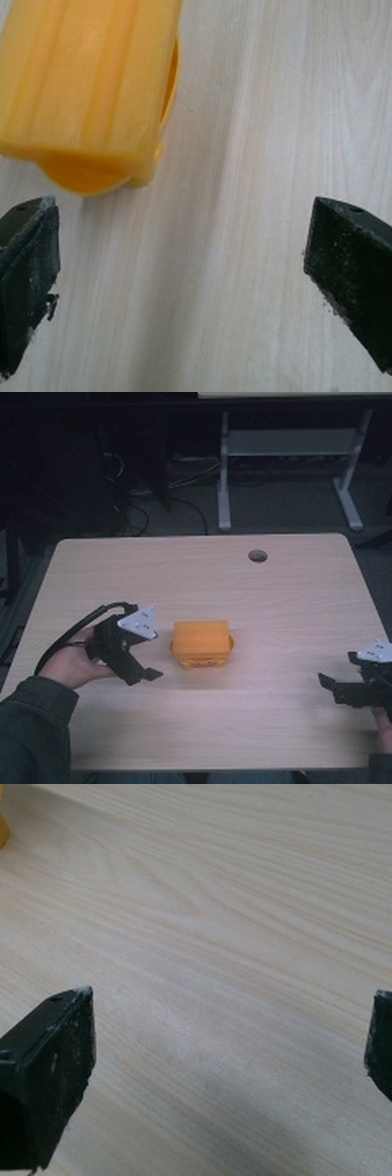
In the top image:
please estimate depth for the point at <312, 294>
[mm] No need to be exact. The point at <312, 294> sits about 200 mm away.
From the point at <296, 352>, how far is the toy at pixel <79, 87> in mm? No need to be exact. I get 168 mm.
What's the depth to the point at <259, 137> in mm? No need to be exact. Somewhere near 223 mm.
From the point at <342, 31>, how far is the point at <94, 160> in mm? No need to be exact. My estimate is 197 mm.
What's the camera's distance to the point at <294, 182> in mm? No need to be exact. I'd estimate 216 mm.
